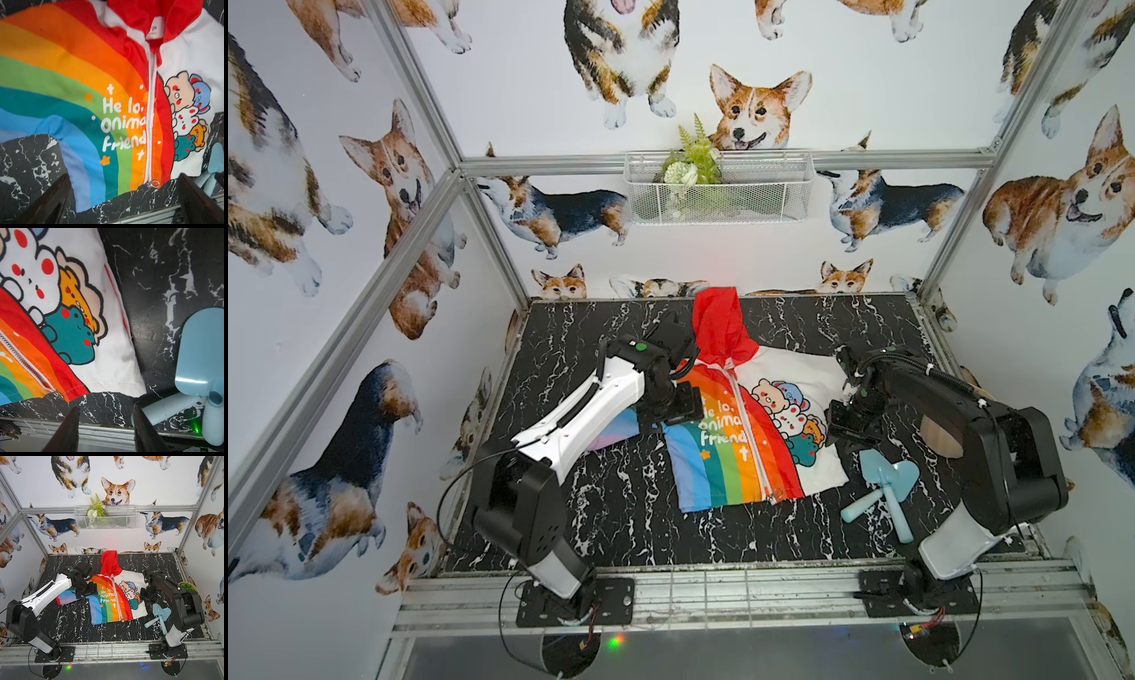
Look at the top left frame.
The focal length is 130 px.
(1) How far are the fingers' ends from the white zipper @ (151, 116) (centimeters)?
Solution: approx 18.3 centimetres
